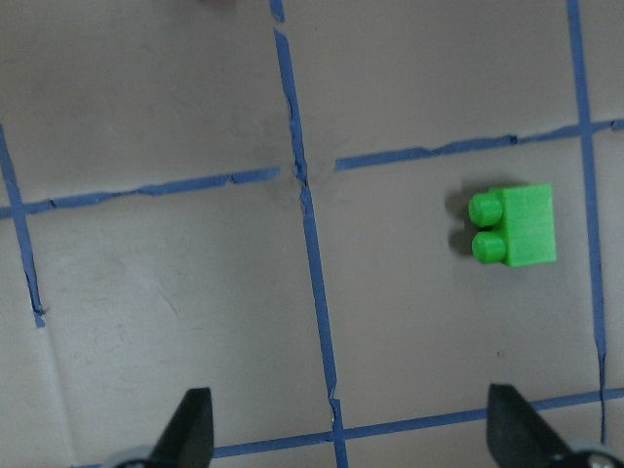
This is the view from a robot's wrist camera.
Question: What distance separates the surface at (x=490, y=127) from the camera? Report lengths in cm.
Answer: 37.5

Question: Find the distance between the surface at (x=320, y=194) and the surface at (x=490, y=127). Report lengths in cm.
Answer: 15.1

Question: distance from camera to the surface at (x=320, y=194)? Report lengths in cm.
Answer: 38.0

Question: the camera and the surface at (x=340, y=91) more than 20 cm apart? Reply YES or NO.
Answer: YES

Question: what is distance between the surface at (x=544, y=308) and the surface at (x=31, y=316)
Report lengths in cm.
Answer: 44.5

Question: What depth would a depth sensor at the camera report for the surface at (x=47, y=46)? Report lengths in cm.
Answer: 36.1

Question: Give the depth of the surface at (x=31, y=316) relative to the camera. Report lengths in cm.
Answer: 38.9

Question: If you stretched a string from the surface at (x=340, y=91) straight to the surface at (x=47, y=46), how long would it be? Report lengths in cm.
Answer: 23.8

